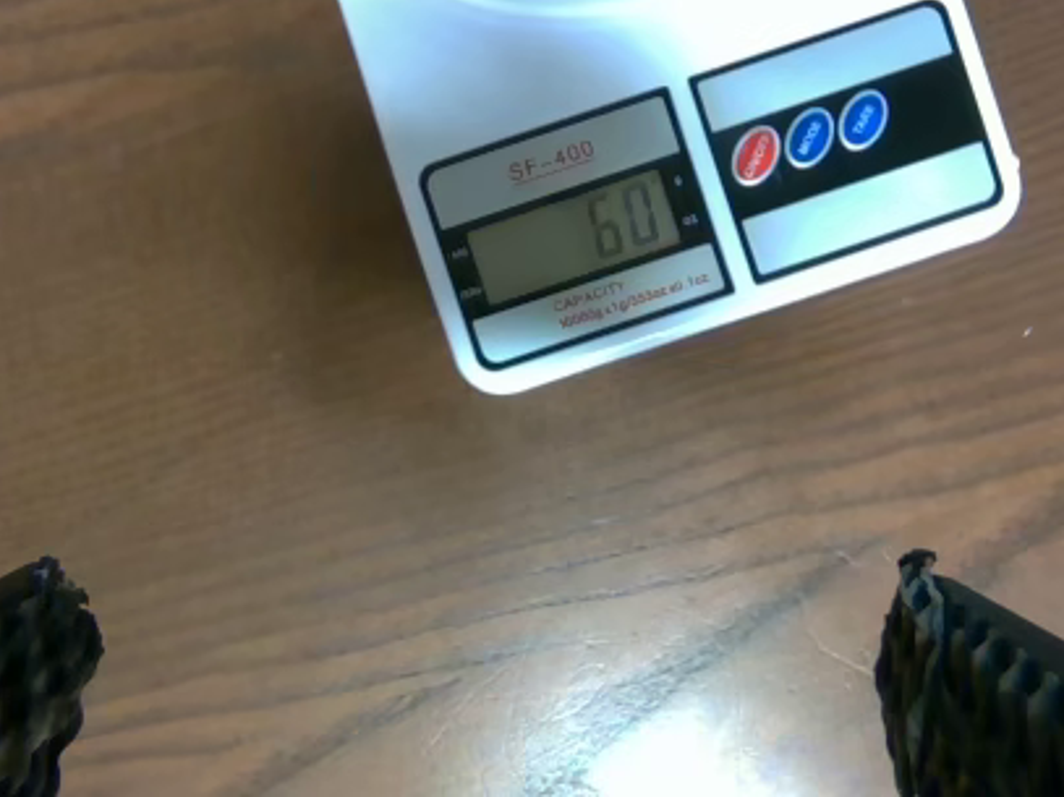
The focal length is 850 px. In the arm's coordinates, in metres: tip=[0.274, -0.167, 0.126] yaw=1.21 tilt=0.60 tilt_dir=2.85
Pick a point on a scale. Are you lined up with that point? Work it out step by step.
Scale: pixel (665, 168)
Going straight down, the gripper lands at: (510, 522)
Error right in the picture ≈ 0.040 m
Error up in the picture ≈ 0.091 m
Picture right, in the arm's axes = (cos(yaw), sin(yaw)) = (cos(1.21), sin(1.21)) = (0.353, 0.936)
Picture up, in the arm's axes = (-sin(yaw), cos(yaw)) = (-0.936, 0.353)
Move = error right × picture right + error up × picture up = 0.040 × (0.353, 0.936) + 0.091 × (-0.936, 0.353) = (-0.071, 0.070) m
Target = tip + move = (0.274, -0.167) + (-0.071, 0.070) = (0.203, -0.097) m
Distance to move = √((-0.071)² + 0.070²) = 0.100 m
Lined up (within 0.02 m)? 0.100 ≥ 0.02, so no
